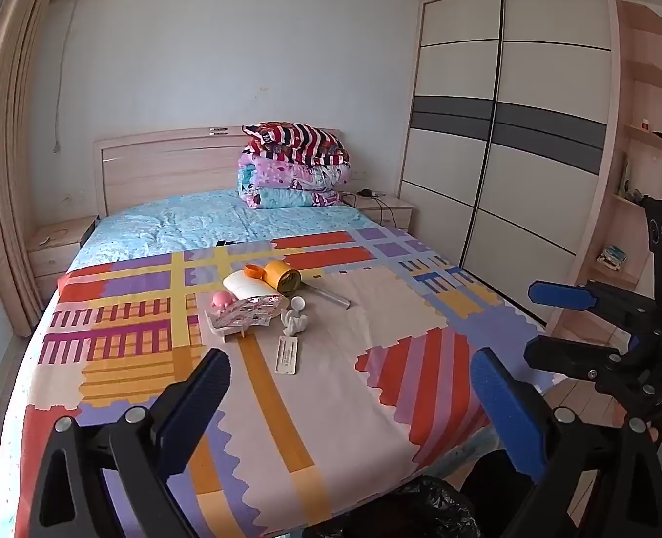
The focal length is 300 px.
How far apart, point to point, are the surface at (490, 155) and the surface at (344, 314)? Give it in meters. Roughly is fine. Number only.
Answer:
1.9
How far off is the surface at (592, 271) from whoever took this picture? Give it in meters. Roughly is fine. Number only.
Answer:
1.4
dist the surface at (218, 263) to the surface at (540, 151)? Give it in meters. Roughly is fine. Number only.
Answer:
1.8
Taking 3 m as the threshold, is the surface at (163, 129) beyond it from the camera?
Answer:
no
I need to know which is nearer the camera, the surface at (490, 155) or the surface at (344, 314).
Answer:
surface at (344, 314)
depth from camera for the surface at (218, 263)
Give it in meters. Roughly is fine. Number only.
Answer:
0.5
